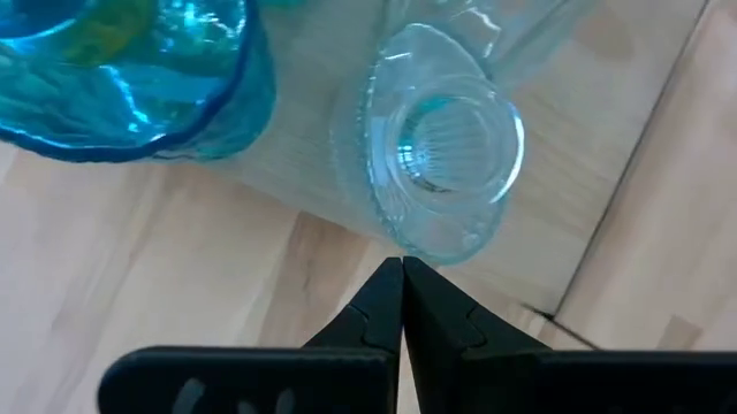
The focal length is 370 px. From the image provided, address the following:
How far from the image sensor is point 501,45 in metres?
0.171

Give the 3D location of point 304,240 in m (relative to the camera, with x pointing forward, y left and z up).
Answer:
(0.211, 0.037, -0.017)

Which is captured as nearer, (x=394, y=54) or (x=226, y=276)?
(x=394, y=54)

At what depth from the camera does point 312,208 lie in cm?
16.6

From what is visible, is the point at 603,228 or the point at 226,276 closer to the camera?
the point at 226,276

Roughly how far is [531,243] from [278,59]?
0.147 m

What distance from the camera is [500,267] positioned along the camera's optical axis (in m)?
0.186

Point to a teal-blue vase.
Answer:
[128,69]

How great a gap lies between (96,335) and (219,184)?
104mm

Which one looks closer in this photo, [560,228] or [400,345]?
[400,345]

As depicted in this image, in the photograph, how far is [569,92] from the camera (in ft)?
0.592

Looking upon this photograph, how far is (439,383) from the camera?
0.225ft

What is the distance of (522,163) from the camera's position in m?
0.180

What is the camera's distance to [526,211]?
7.26 inches

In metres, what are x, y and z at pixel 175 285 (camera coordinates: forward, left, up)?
(0.201, 0.106, -0.041)

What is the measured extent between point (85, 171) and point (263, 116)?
0.110 metres

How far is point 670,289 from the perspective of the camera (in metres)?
0.263

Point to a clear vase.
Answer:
(443, 155)
